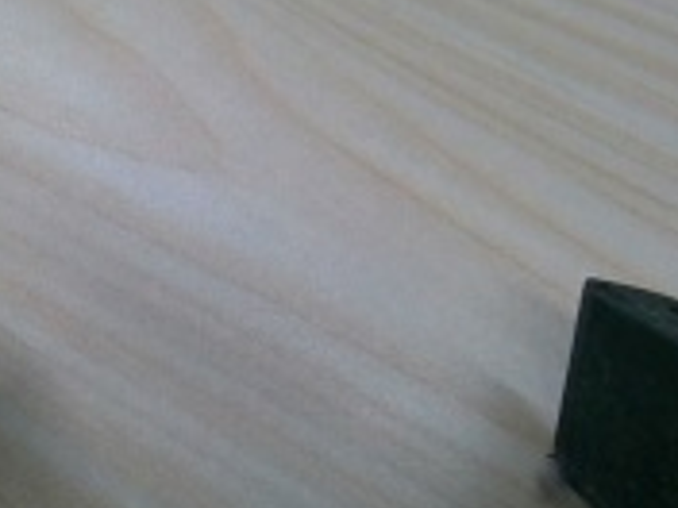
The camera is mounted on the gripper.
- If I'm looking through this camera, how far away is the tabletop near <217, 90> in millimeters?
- 130mm
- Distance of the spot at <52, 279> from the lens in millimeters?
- 108mm
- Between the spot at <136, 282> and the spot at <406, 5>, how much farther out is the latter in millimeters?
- 35mm
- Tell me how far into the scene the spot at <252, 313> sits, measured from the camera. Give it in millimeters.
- 112mm
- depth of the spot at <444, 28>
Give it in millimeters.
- 144mm
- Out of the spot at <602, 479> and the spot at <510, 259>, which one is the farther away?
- the spot at <510, 259>
